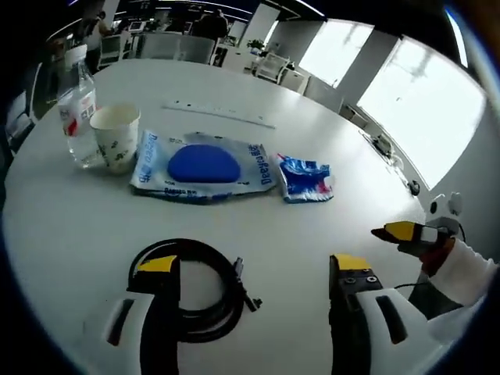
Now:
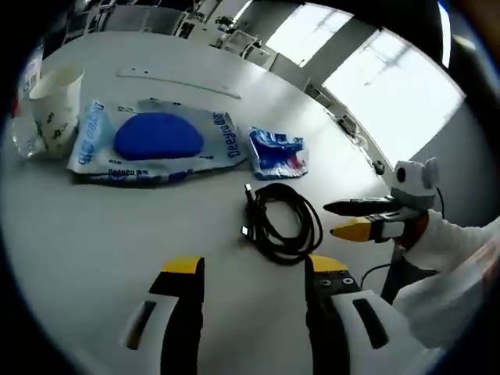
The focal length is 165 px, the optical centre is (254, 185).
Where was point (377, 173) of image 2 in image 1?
[413, 193]
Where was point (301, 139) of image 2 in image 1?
[327, 166]
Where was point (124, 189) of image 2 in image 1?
[176, 203]
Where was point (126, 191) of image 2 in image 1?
[178, 206]
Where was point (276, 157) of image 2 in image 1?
[305, 183]
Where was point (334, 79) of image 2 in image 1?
[367, 97]
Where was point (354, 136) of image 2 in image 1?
[389, 156]
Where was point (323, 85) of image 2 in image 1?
[358, 104]
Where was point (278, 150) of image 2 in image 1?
[306, 177]
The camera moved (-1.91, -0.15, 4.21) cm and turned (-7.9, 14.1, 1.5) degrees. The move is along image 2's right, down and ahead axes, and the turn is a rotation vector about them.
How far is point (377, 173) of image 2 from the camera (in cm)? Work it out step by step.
Match in image 1: (413, 193)
Lens distortion: too large to triangulate
Depth ≈ 115.1 cm
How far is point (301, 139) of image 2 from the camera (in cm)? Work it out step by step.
Match in image 1: (327, 166)
Lens distortion: too large to triangulate
Depth ≈ 29.5 cm
